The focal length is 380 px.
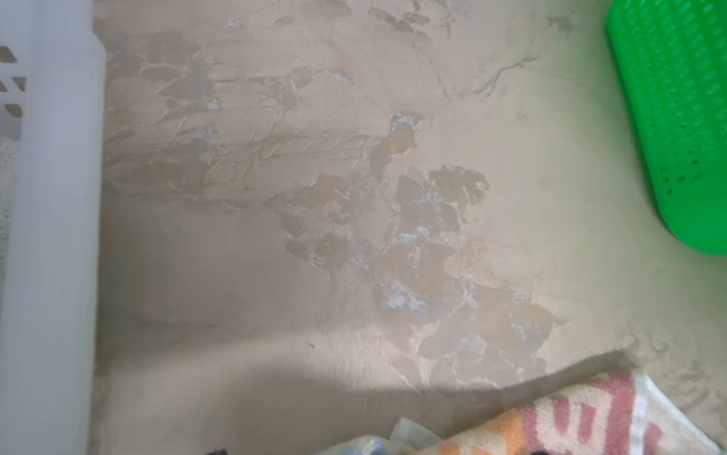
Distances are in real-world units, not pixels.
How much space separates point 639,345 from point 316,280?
0.20 m

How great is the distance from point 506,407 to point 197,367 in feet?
0.51

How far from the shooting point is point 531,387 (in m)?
0.21

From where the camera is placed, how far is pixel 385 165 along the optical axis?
8.95 inches

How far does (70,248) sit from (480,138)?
0.22 m

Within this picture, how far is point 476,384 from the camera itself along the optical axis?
7.97 inches

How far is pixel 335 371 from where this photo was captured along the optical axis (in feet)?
0.63

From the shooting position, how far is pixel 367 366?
19.5cm

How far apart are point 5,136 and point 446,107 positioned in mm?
239

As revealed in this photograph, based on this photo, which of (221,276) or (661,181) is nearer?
(221,276)

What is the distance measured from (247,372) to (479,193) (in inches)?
6.23

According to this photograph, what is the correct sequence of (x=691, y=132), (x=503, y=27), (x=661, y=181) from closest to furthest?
(x=691, y=132) < (x=661, y=181) < (x=503, y=27)

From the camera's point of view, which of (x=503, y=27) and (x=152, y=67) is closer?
(x=152, y=67)

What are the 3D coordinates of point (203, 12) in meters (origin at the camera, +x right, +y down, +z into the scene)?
(-0.097, -0.122, 0.235)

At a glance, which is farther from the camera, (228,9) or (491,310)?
(228,9)

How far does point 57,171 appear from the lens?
9.1 centimetres

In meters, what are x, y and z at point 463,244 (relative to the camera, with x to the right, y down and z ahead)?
(0.059, 0.009, 0.222)

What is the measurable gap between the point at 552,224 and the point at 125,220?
23.9 cm

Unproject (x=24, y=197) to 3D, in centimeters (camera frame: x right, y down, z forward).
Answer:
(-7.5, -0.6, 8.8)

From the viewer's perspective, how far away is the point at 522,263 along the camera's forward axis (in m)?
0.23

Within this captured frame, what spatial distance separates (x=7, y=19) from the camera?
0.14 m

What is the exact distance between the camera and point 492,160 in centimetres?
24.1

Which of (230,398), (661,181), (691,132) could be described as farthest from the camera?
(661,181)
